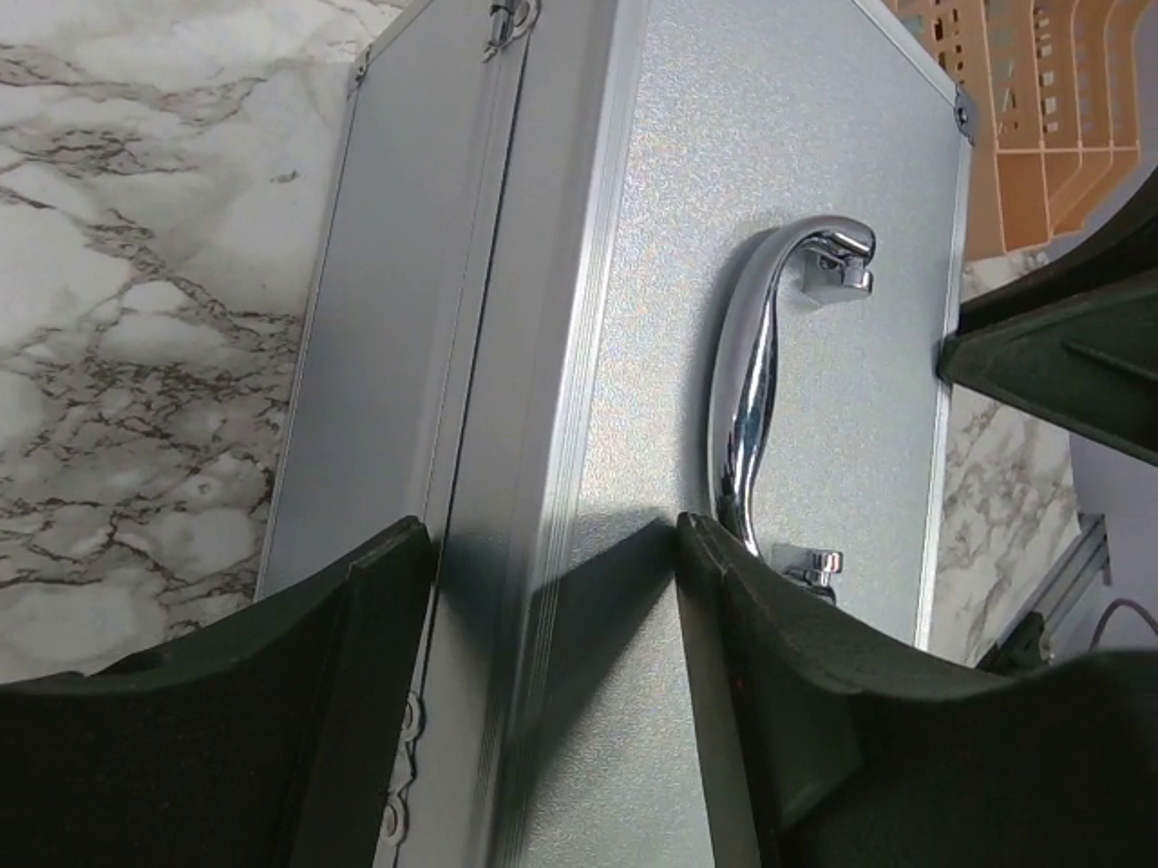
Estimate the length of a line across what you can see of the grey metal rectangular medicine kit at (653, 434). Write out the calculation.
Actual size ≈ 21.2 cm
Endpoints: (294, 403), (941, 460)
Apparent size = √((941 - 294)² + (460 - 403)²) = 650 px
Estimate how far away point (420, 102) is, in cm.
19.9
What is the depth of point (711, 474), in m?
0.15
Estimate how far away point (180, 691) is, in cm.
6.0
